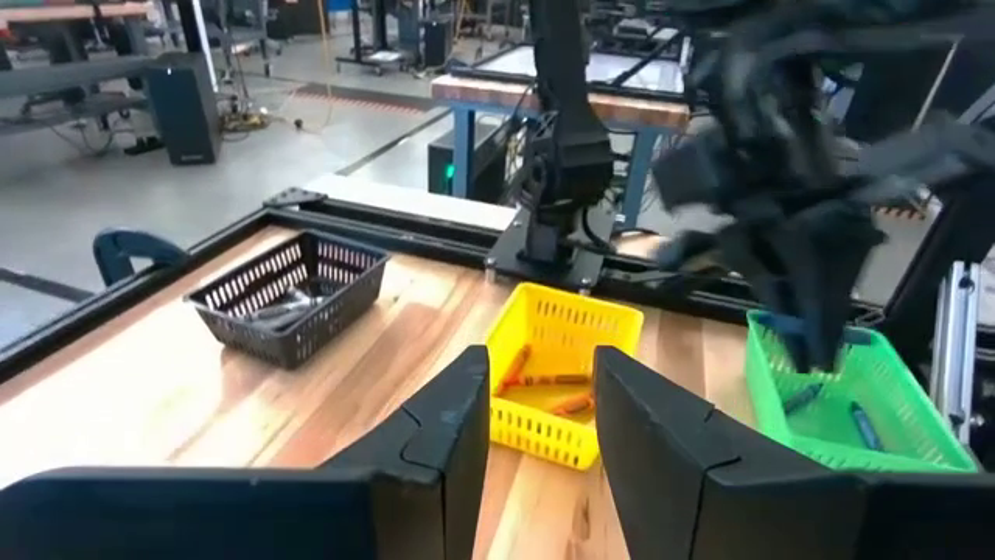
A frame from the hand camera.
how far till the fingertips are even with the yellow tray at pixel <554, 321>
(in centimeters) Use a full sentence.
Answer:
The forward offset of the yellow tray at pixel <554, 321> from the gripper's fingertips along the tool axis is 32.5cm.
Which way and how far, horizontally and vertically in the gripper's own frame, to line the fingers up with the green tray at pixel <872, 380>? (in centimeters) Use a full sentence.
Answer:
The sideways and vertical offset from the gripper's axis to the green tray at pixel <872, 380> is 30.0cm right and 16.2cm down.
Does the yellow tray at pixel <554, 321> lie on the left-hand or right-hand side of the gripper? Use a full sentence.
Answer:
From the hand's current position, the yellow tray at pixel <554, 321> is to the right.
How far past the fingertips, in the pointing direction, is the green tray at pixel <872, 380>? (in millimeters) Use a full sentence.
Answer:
The along-axis distance from the fingertips to the green tray at pixel <872, 380> works out to 269mm.
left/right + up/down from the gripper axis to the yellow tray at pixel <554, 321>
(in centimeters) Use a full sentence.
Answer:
The alignment correction needed for the yellow tray at pixel <554, 321> in the gripper's own frame is 3.7cm right and 13.4cm down.
